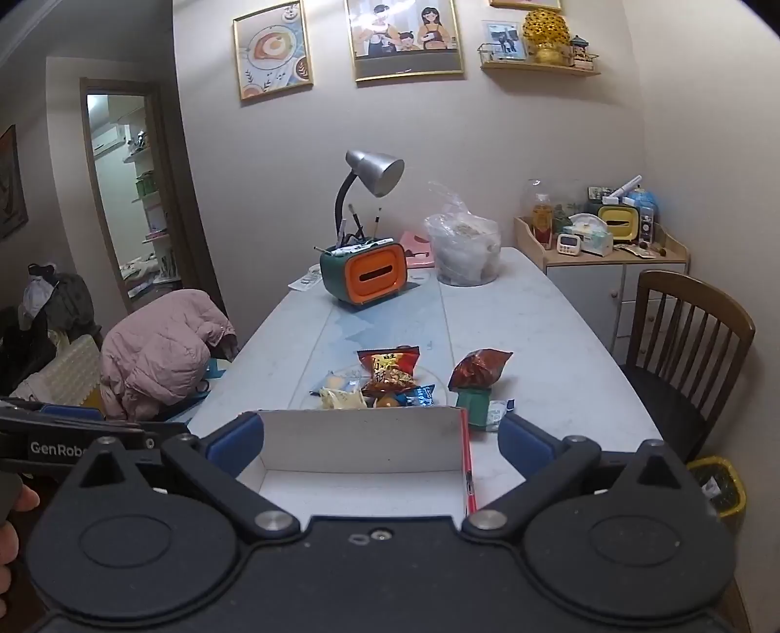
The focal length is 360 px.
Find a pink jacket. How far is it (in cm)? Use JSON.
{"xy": [155, 354], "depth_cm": 104.0}
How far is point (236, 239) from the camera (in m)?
1.397
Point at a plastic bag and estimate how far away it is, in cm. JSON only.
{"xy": [464, 240], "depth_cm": 92.8}
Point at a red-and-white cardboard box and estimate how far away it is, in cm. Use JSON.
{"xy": [404, 460], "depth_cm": 43.9}
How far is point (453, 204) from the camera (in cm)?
101.9
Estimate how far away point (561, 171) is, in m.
1.157
